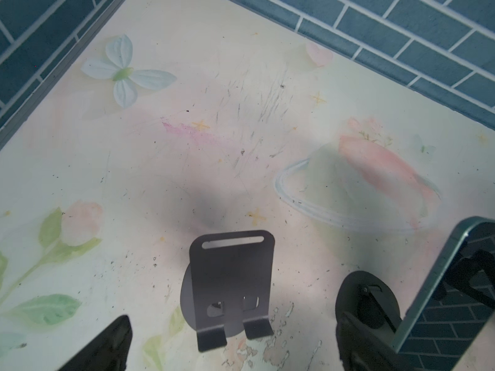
How far would the fingers have to move in a straight line to touch the leaning phone @ x=474, y=272? Answer in metres. Answer: 0.182 meters
